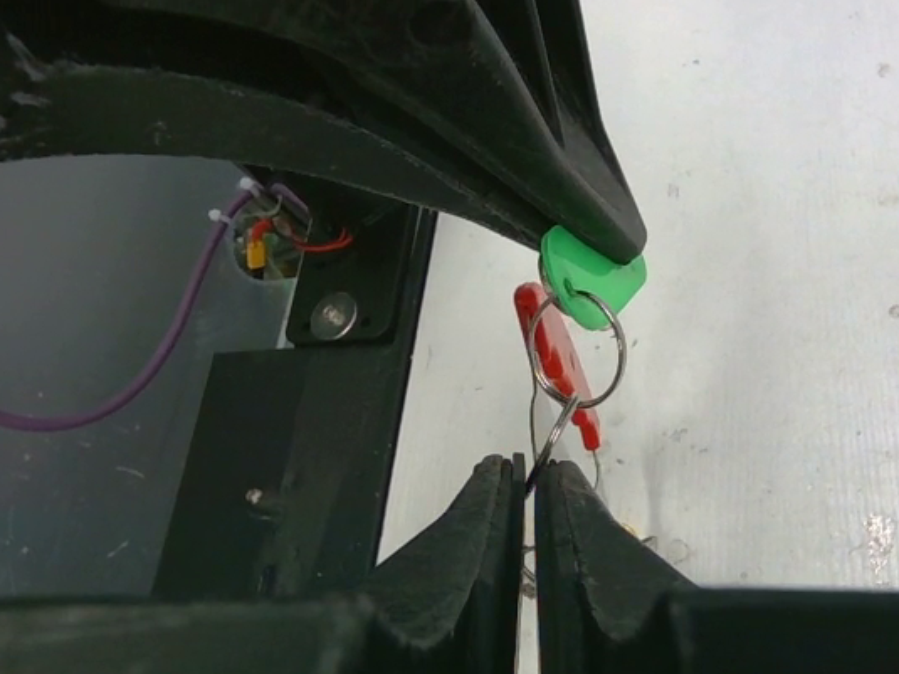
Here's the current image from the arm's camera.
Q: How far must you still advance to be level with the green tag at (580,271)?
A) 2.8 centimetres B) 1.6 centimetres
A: A
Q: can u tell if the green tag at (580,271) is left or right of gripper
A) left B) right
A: B
